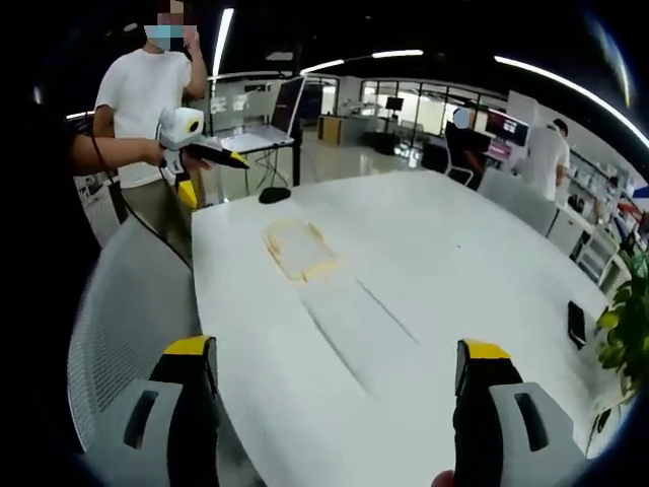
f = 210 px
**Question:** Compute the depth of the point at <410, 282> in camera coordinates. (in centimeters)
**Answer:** The point at <410, 282> is at a depth of 38.9 centimeters.

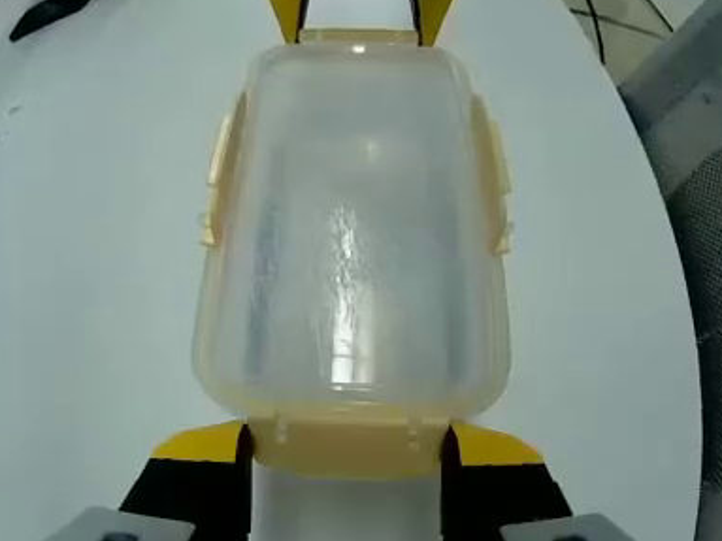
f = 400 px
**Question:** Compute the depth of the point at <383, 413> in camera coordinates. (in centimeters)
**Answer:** The point at <383, 413> is at a depth of 11.6 centimeters.

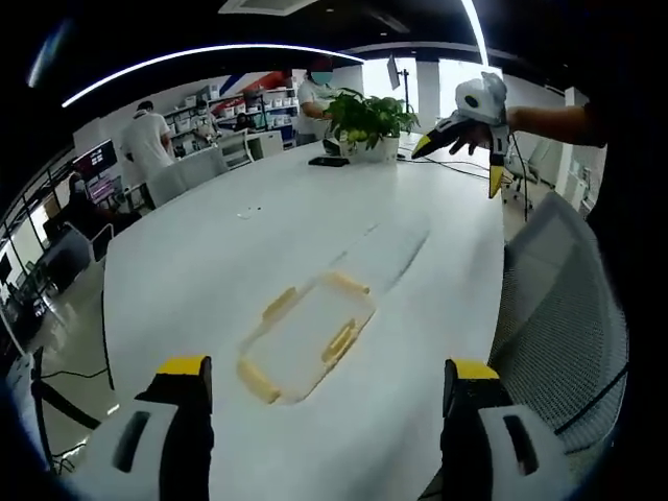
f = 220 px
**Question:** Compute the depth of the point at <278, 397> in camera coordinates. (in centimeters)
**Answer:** The point at <278, 397> is at a depth of 20.4 centimeters.

